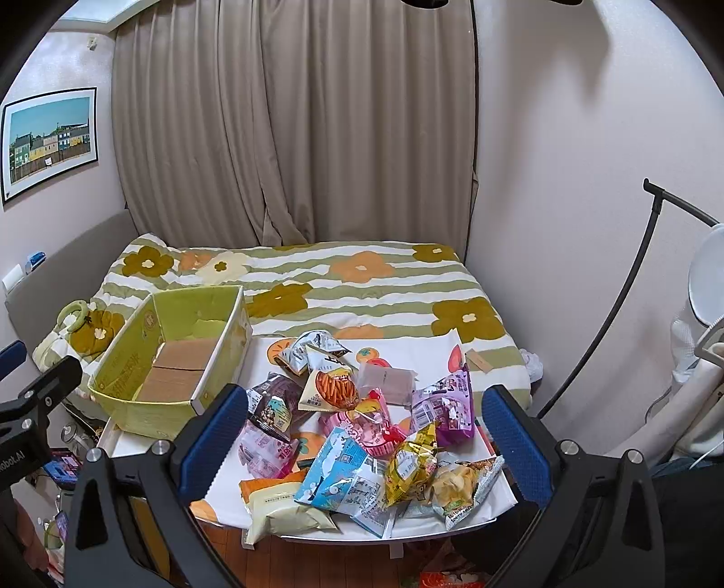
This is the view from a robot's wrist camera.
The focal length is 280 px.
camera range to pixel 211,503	27.9 centimetres.
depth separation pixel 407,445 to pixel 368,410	6.9 centimetres.
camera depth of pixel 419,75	105.4 centimetres.
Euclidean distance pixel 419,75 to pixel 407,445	160.2 centimetres.
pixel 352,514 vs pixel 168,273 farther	Pixel 168,273.
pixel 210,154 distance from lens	115.8 centimetres.
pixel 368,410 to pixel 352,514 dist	14.8 centimetres.
